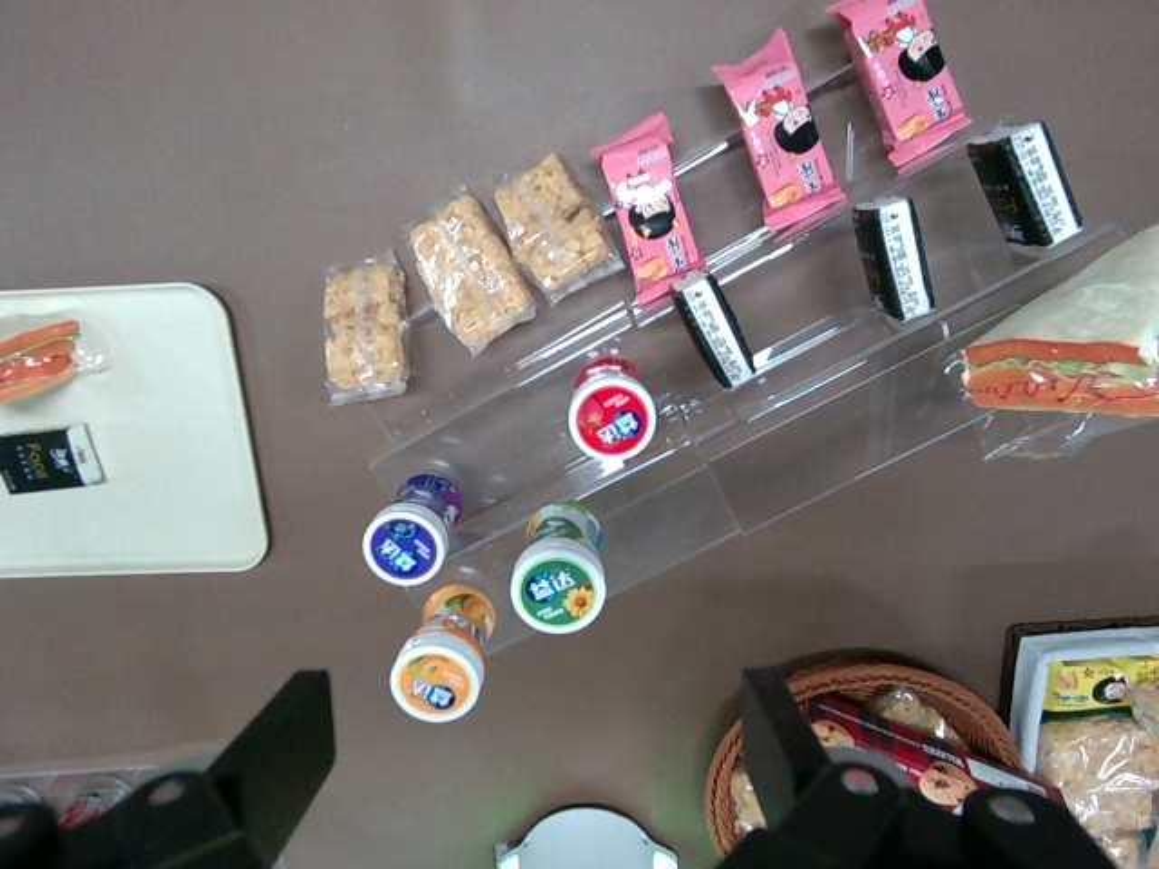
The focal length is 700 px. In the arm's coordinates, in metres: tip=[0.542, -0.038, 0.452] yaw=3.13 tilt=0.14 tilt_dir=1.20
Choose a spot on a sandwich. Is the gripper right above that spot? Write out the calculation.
Sandwich: at (1076, 352)
Where the gripper would land: (596, 399)
Gap right in the image ≈ 0.256 m
Gap up in the image ≈ 0.033 m
Image right, in the arm's axes = (cos(yaw), sin(yaw)) = (cos(3.13), sin(3.13)) = (-1.000, 0.012)
Image up, in the arm's axes = (-sin(yaw), cos(yaw)) = (-0.012, -1.000)
Move = gap right × image right + gap up × image up = 0.256 × (-1.000, 0.012) + 0.033 × (-0.012, -1.000) = (-0.256, -0.030) m
Goal = tip + move = (0.542, -0.038) + (-0.256, -0.030) = (0.286, -0.068) m
Distance to move = √((-0.256)² + (-0.030)²) = 0.258 m
Lined up (within 0.02 m)? 0.258 ≥ 0.02, so no
